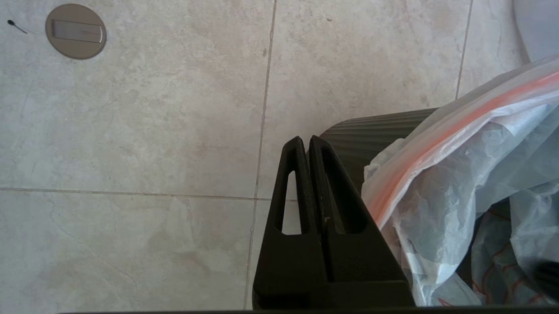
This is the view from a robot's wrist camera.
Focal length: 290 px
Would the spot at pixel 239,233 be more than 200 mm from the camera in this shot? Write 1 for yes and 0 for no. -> 1
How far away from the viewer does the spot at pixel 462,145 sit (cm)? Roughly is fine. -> 14 cm.
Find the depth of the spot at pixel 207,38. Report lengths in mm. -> Around 370 mm.
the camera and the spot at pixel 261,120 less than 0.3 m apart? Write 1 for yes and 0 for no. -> 0
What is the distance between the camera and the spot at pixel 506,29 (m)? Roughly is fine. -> 0.48 m, roughly.
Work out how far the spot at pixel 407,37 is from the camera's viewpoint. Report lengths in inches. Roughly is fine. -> Somewhere near 17 in.
